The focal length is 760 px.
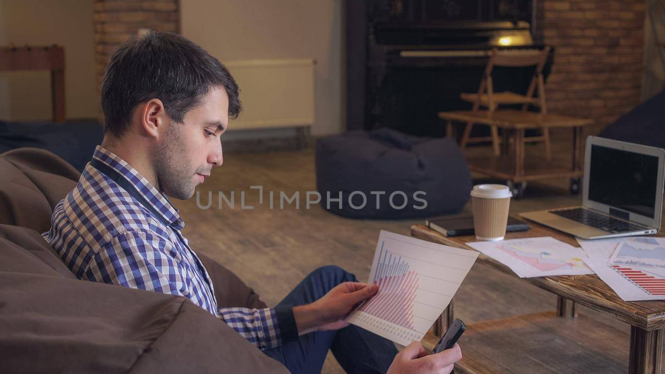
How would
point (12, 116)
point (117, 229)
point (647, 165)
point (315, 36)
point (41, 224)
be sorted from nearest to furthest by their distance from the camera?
1. point (117, 229)
2. point (41, 224)
3. point (647, 165)
4. point (315, 36)
5. point (12, 116)

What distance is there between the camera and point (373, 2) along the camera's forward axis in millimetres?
6222

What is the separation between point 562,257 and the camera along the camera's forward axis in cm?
173

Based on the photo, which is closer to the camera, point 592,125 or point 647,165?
point 647,165

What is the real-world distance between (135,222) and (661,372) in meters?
1.36

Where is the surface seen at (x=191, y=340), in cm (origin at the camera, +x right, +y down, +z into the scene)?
(-16, 17, 83)

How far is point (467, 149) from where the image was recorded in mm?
6523

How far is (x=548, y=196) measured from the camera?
15.1 ft

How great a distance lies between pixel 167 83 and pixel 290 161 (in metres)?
4.73

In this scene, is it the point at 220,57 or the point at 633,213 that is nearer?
the point at 633,213

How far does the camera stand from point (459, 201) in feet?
13.5

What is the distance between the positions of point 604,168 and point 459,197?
2.03 m

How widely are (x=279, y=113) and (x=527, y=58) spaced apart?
214 cm

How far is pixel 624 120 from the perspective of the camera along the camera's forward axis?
18.0 feet

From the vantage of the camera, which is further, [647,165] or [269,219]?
[269,219]

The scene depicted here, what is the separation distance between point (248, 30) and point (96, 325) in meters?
5.61

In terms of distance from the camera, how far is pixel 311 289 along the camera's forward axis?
5.66 ft

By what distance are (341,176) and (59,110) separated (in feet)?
10.8

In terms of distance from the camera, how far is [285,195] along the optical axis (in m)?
4.62

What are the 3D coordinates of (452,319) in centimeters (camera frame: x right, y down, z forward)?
(34, 38, 218)

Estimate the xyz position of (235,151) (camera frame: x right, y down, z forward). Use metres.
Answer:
(-0.82, -0.30, 6.41)

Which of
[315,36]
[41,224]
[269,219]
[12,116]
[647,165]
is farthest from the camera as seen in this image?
[12,116]

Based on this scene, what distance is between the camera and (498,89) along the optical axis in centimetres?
666
